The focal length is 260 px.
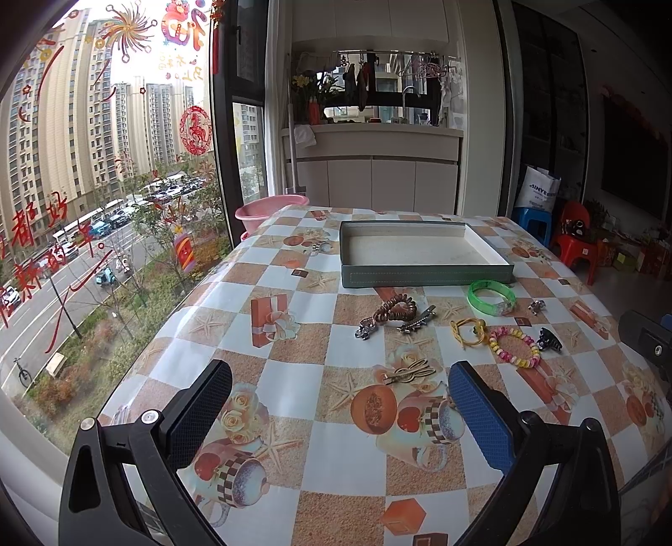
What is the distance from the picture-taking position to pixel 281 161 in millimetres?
1560

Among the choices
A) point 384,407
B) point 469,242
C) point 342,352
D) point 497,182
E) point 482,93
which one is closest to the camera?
point 384,407

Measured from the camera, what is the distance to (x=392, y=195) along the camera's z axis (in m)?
1.622

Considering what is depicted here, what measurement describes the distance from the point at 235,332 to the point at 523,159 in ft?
6.627

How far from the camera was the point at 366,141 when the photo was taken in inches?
56.54

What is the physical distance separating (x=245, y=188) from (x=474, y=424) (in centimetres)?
164.0

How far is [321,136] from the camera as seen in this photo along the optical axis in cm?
144.6

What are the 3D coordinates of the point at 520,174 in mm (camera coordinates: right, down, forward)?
(1244, -777, 1333)

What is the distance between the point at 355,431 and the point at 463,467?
9.7 cm

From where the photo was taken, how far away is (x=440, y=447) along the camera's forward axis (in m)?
0.171

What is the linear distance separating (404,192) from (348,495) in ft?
5.584

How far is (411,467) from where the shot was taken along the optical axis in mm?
159

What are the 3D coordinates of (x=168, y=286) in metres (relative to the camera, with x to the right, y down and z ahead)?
(-0.702, -0.003, 0.904)

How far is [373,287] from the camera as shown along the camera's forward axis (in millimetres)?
380

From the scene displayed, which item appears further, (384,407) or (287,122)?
(287,122)

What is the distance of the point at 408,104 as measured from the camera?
1666mm

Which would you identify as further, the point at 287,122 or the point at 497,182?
the point at 287,122
